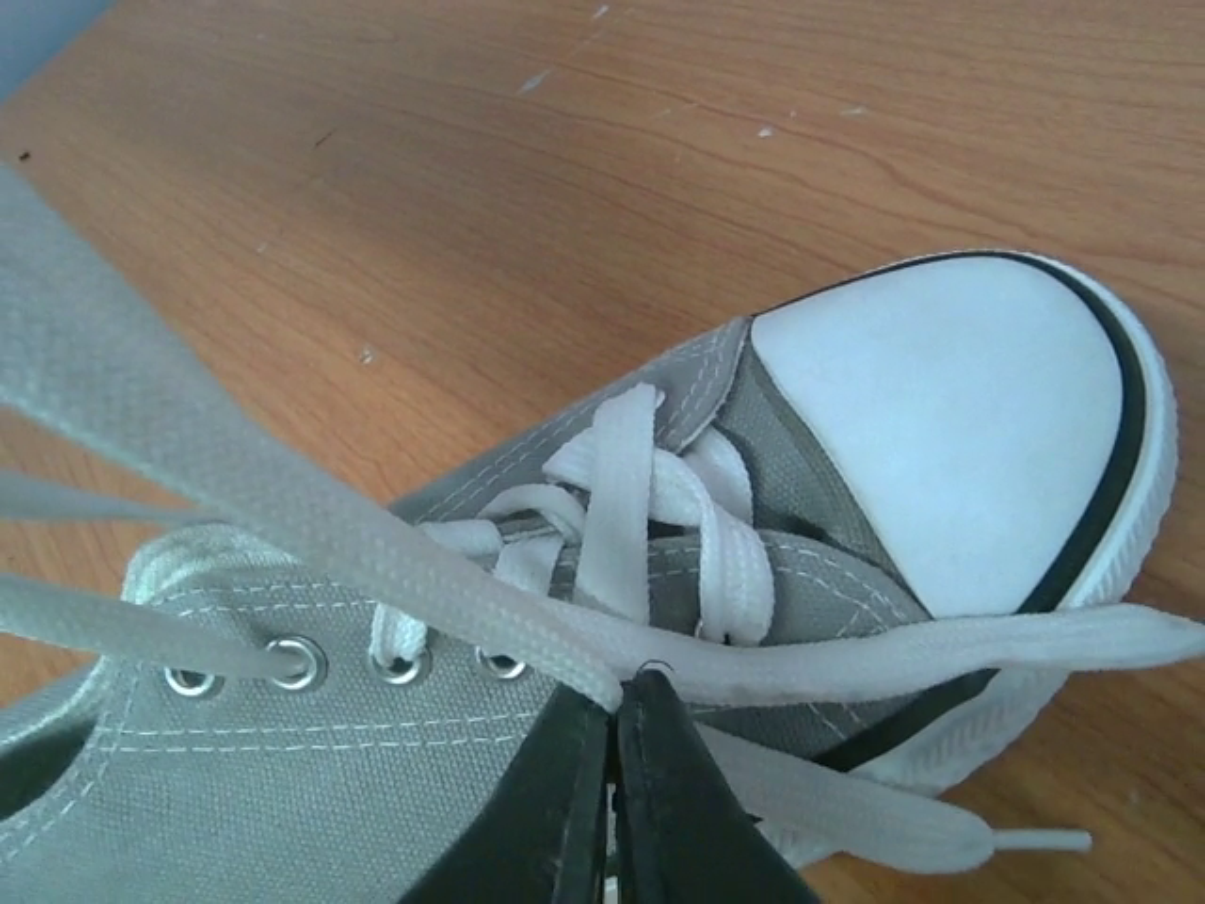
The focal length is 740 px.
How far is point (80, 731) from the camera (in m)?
0.123
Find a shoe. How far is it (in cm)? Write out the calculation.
Position in the image: (872, 507)
Edge pixels: (164, 536), (1153, 536)
Apparent size = 1153 − 164 = 989 px
True size ≈ 14.8 cm
Depth = focal length × true size ÷ apparent size = 740 × 14.8 ÷ 989 = 11.1 cm
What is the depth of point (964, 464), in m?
0.109
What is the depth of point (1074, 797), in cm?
11.7
